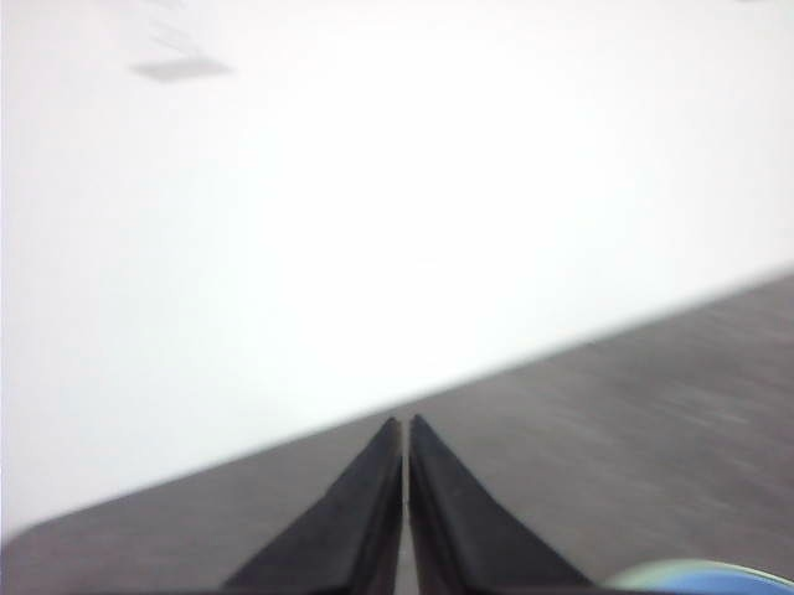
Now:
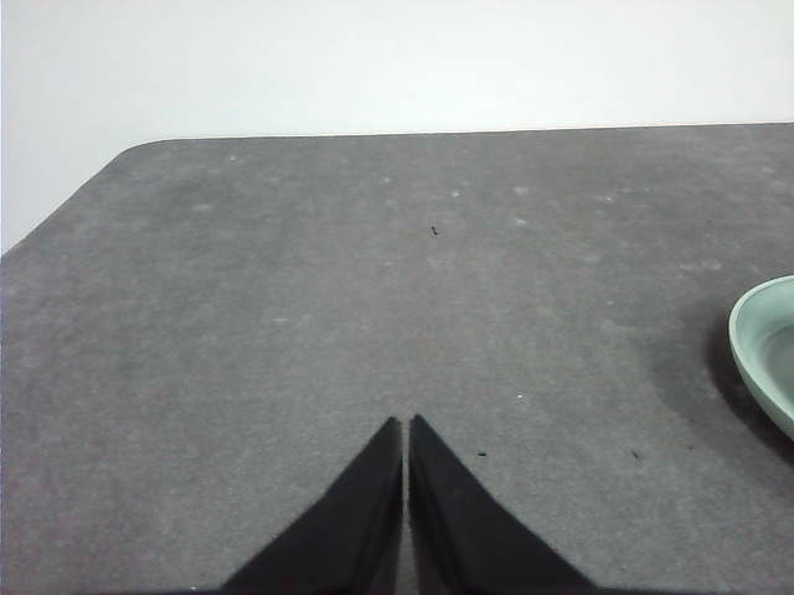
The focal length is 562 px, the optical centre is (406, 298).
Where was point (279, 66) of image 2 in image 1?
[127, 430]
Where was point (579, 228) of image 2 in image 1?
hidden
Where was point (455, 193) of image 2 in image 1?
hidden
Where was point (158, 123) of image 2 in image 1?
[7, 515]
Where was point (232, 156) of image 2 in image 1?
[92, 536]
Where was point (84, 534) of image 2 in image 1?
out of view
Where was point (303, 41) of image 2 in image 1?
[147, 404]
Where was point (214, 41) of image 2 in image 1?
[57, 429]
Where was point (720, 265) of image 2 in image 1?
hidden
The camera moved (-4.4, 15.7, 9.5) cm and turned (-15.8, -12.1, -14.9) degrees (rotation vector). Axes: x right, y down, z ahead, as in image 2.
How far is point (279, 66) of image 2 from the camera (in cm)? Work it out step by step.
In image 1: (127, 430)
Lens distortion: small
Without the rotation = (127, 430) rotated by (15.8, 12.1, 14.9) degrees = (261, 215)
Shift in y = 215 - 66 = 149 px
Pixels from centre = 215 - 298 = -83 px
Depth = (focal length * move down - pixels from centre * move ahead) / shift = (562 * 15.7 - (-83) * 9.5) / 149 = (8823.4 - (-788.5)) / 149 = 9611.9 / 149 = 64.5 cm
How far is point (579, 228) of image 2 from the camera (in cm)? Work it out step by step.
In image 1: hidden, so can't triangulate
Estimated depth: about 47.4 cm
